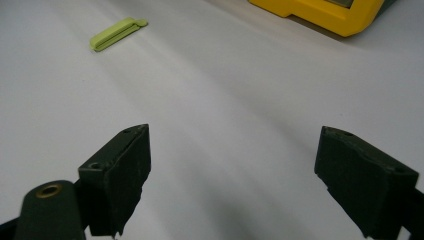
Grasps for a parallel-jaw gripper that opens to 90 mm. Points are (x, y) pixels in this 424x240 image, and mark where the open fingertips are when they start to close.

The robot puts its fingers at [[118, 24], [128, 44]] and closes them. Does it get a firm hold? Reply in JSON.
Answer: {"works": true}

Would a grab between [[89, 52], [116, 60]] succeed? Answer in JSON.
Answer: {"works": false, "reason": "slips"}

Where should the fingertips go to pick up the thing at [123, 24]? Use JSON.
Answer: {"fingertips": [[111, 23], [139, 42]]}

